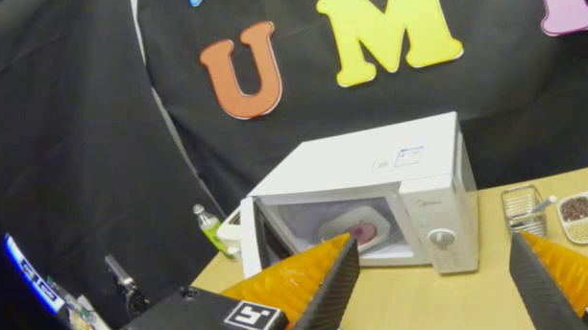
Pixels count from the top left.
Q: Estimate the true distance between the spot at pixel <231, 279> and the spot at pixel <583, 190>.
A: 0.911 meters.
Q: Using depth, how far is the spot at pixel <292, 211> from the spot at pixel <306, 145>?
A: 0.233 meters.
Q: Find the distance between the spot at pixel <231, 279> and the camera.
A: 0.793 meters.
